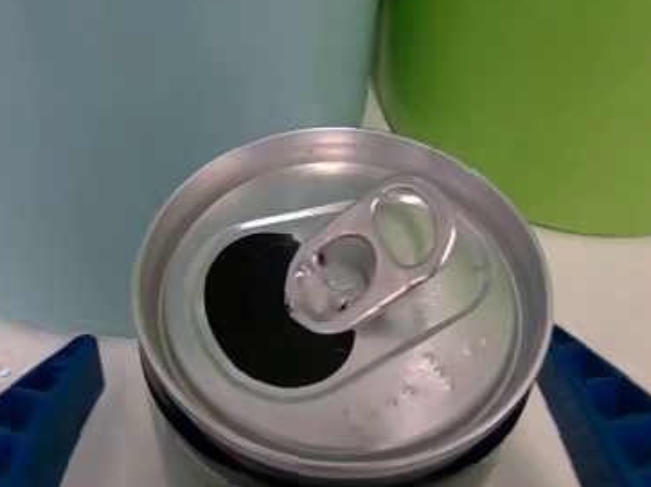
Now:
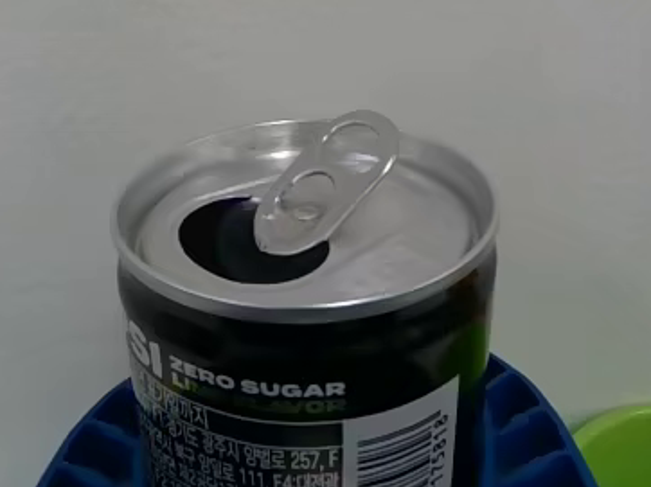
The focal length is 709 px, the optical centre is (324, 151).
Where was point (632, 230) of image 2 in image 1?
out of view
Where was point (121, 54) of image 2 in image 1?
out of view
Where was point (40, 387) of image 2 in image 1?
out of view
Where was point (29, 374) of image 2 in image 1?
out of view
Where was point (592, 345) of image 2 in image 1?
out of view
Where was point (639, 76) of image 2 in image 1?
out of view
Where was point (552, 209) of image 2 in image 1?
out of view
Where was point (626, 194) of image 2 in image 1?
out of view
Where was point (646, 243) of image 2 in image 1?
out of view
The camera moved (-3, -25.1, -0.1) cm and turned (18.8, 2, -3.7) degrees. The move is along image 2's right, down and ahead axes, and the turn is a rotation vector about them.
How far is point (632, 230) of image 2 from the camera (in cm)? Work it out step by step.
Match in image 1: out of view, so can't triangulate
Depth ≈ 21.3 cm
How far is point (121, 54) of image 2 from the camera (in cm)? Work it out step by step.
Match in image 1: out of view, so can't triangulate
Depth ≈ 16.0 cm
